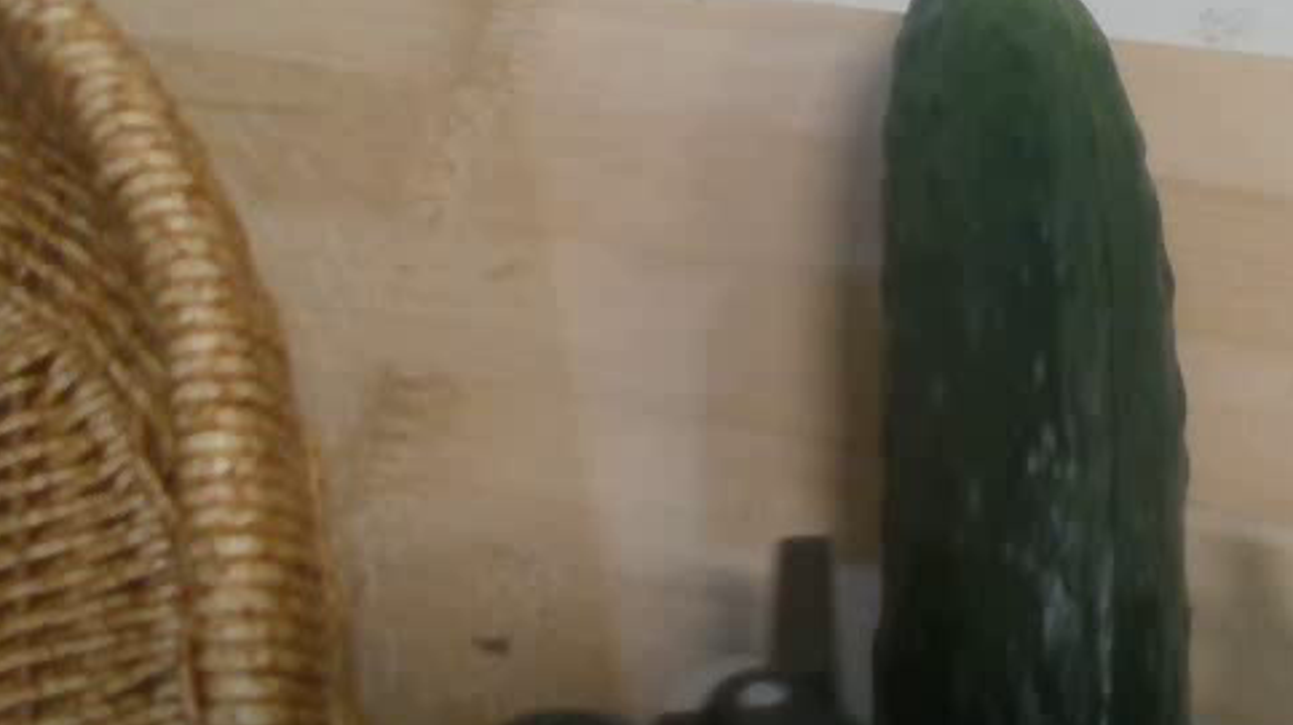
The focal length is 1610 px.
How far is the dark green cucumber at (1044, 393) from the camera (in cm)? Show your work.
Actual size ≈ 3.7 cm
Edge pixels: (884, 393), (1181, 393)
Apparent size = 1181 − 884 = 297 px
Depth = focal length × actual size / apparent size = 1610 × 3.7 / 297 = 20.1 cm
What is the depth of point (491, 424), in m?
0.247
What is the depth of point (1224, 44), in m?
0.265
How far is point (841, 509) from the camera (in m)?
0.235
